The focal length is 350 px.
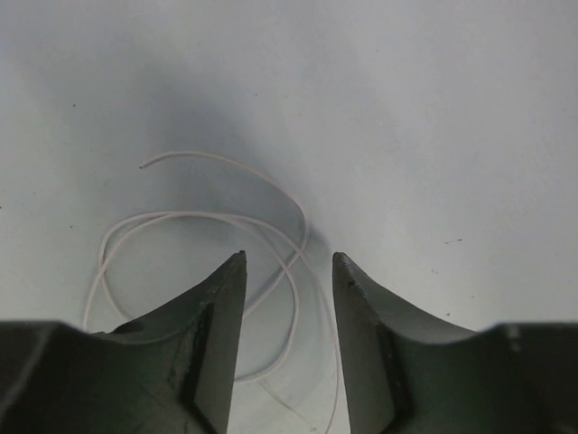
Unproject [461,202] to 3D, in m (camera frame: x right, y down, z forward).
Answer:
(0.075, -0.008, 0.156)

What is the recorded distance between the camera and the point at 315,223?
0.518ft

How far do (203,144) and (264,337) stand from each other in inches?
3.79

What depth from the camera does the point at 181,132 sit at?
0.146 metres

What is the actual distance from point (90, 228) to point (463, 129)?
6.61 inches

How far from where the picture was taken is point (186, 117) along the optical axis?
14.4 centimetres

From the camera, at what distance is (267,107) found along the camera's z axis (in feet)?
0.471

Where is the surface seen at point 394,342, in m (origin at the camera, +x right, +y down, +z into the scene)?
(0.019, 0.022, 0.064)

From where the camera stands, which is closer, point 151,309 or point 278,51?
point 278,51

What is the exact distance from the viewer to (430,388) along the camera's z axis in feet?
0.178

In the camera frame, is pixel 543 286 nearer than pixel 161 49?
No

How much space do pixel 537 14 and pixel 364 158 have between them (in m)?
0.085

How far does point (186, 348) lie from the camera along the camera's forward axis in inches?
2.75

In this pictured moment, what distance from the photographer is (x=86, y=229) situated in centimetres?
15.7

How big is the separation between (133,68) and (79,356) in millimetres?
130

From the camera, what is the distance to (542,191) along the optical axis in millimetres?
155

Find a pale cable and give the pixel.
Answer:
(180, 214)

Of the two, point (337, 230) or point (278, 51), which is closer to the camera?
point (278, 51)
